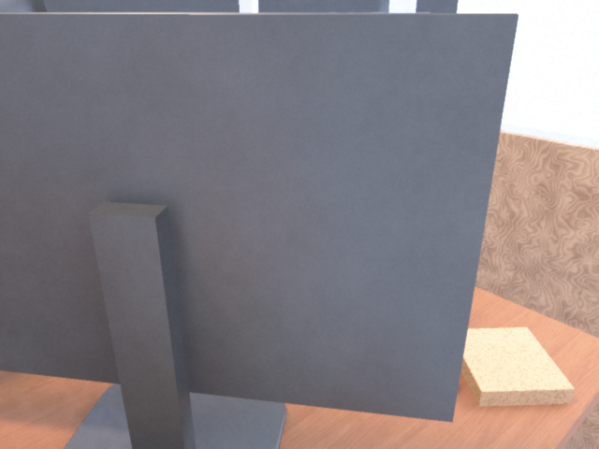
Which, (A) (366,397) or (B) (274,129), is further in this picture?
(A) (366,397)

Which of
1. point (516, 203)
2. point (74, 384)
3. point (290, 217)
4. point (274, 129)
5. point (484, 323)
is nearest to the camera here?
point (274, 129)

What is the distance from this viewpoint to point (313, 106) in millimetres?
355

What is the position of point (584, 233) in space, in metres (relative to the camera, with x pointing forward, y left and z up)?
(0.899, -0.514, -0.016)

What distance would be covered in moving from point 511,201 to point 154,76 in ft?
2.676

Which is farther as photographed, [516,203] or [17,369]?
[516,203]

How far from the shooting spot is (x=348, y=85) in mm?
345

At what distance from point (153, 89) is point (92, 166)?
0.285ft

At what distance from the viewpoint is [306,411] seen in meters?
0.575

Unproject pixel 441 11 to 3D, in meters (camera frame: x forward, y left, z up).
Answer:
(5.303, -1.507, 2.263)

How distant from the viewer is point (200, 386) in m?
0.479

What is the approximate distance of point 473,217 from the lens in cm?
36.9

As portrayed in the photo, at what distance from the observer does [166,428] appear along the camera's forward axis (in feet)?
1.547

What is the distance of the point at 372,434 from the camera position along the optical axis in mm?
544

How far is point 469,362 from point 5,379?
579mm

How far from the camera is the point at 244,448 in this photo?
51.4cm

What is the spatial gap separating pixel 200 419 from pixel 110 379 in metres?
0.114
